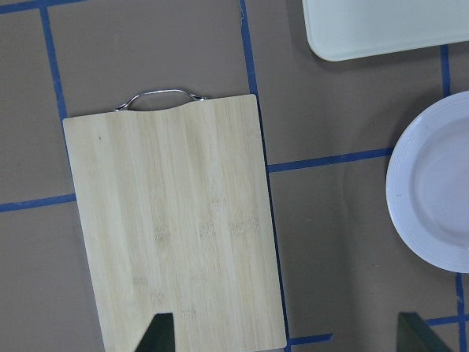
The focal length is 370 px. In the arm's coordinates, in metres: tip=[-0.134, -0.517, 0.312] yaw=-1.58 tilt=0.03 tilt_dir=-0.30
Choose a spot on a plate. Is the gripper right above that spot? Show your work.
Plate: at (444, 216)
Spot straight below the gripper: (263, 215)
Offset right in the image ≈ 0.230 m
Offset up in the image ≈ -0.006 m
Image right, in the arm's axes = (cos(yaw), sin(yaw)) = (cos(-1.58), sin(-1.58)) = (-0.009, -1.000)
Image up, in the arm's axes = (-sin(yaw), cos(yaw)) = (1.000, -0.009)
Move = offset right · image right + offset up · image up = 0.230 · (-0.009, -1.000) + (-0.006) · (1.000, -0.009) = (-0.008, -0.230) m
Target = tip + move = (-0.134, -0.517) + (-0.008, -0.230) = (-0.142, -0.747) m
Distance to move = √((-0.008)² + (-0.230)²) = 0.230 m
Lined up (within 0.02 m)? 0.230 ≥ 0.02, so no
